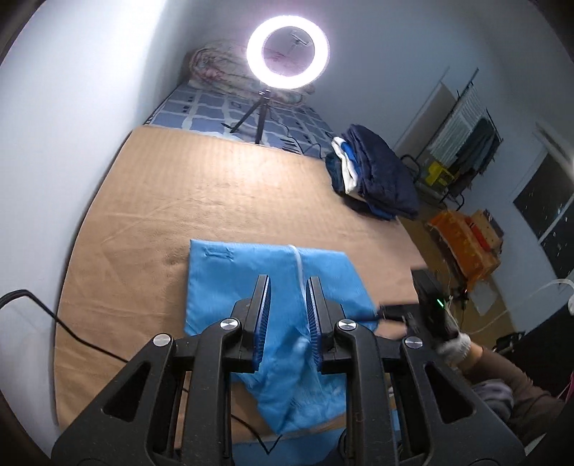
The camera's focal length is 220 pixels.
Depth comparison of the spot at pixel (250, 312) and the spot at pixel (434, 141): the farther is the spot at pixel (434, 141).
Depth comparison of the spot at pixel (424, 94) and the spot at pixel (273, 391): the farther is the spot at pixel (424, 94).
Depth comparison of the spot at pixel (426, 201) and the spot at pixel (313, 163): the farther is the spot at pixel (426, 201).
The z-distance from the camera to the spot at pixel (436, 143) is 1.8 m.
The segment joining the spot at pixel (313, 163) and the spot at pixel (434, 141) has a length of 1.8 m.
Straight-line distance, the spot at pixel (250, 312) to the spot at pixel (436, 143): 2.4 m.
